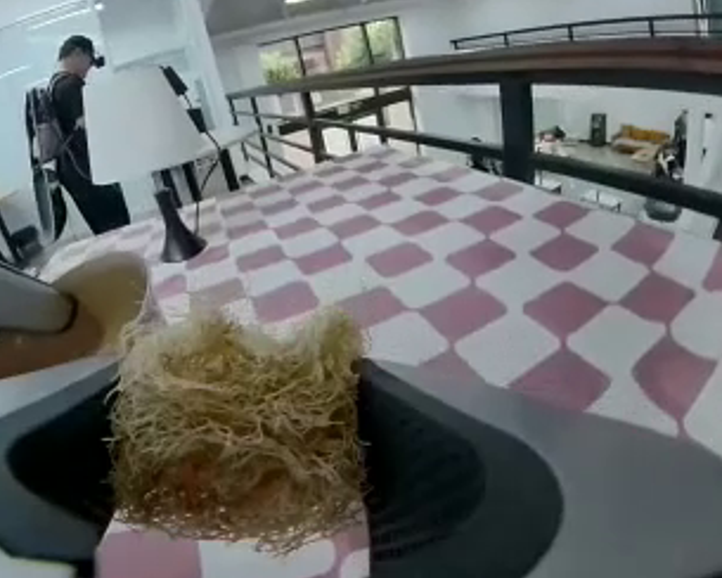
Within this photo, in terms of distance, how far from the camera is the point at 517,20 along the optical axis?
17.842 ft

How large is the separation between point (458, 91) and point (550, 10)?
2626 mm

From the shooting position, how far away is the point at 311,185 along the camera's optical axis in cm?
84.8

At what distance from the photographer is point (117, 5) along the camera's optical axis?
2.304 meters

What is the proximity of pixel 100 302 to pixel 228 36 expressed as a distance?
21.818ft

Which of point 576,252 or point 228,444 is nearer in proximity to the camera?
point 228,444

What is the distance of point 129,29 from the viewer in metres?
2.521

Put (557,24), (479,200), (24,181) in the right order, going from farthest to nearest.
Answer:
(557,24) → (24,181) → (479,200)

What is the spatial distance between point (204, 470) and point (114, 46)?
430.2cm

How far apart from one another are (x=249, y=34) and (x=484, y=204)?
6.409 metres

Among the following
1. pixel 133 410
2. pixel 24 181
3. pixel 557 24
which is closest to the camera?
pixel 133 410

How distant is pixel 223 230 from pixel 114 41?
12.220 ft

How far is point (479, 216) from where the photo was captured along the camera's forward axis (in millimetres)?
596

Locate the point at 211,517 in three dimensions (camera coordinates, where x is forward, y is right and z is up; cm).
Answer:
(7.5, -3.0, -5.5)

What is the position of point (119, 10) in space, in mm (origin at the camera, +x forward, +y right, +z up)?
(2347, -2361, 2806)

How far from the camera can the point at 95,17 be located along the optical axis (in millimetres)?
2138

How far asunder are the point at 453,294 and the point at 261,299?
24.9 centimetres

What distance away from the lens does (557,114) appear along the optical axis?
19.865 ft

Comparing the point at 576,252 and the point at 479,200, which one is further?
the point at 479,200

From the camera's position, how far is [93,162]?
45.3 centimetres

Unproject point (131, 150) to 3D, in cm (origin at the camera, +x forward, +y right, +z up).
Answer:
(43.9, -34.5, 20.1)

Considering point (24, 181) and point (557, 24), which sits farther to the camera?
point (557, 24)

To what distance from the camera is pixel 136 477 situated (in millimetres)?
68
